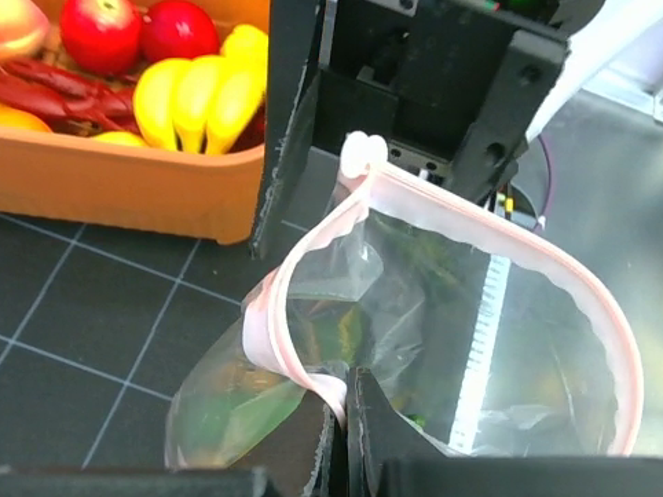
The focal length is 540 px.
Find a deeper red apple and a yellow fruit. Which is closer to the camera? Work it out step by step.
Deeper red apple: pixel (101, 24), depth ≈ 51.7 cm
Yellow fruit: pixel (156, 87), depth ≈ 45.9 cm
Depths: 45.9 < 51.7
Answer: yellow fruit
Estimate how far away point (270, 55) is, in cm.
22.3
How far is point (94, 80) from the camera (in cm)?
54.9
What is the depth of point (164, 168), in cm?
40.0
